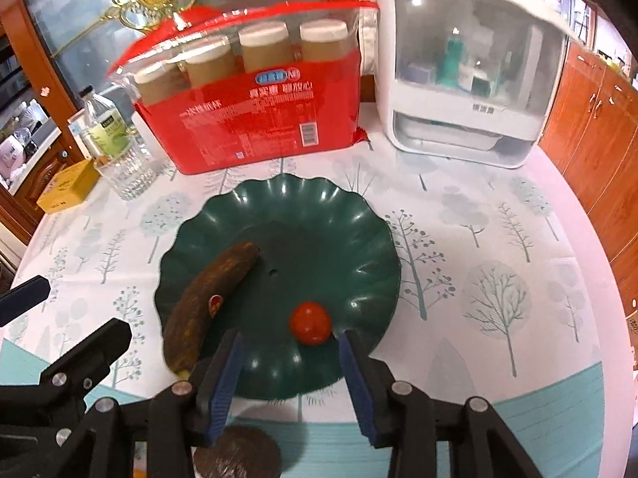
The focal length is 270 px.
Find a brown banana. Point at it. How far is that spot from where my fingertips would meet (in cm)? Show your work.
Where the fingertips would meet: at (292, 340), depth ≈ 12.9 cm
Brown banana: at (202, 298), depth ≈ 22.6 cm
Forward = object depth - fingertip depth = 22.6 - 12.9 = 9.7 cm
Right of the fingertips ≈ -7.8 cm
Down from the fingertips ≈ -0.9 cm
Straight-line distance = sqrt(forward^2 + right^2 + down^2) = sqrt(9.7^2 + (-7.8)^2 + (-0.9)^2) = 12.5 cm
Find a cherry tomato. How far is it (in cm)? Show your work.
Location: (310, 321)
Opposite edges: (310, 302), (310, 345)
Apparent size = 345 - 302 = 43 px
Actual size ≈ 3.5 cm
Depth = focal length * actual size / apparent size = 270 * 3.5 / 43 = 22.0 cm
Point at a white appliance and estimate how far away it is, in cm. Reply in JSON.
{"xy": [442, 105], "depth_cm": 24.0}
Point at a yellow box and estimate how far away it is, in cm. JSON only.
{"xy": [70, 186], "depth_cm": 39.6}
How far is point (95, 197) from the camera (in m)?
0.426
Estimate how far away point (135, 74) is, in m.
0.222
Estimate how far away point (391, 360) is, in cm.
21.2
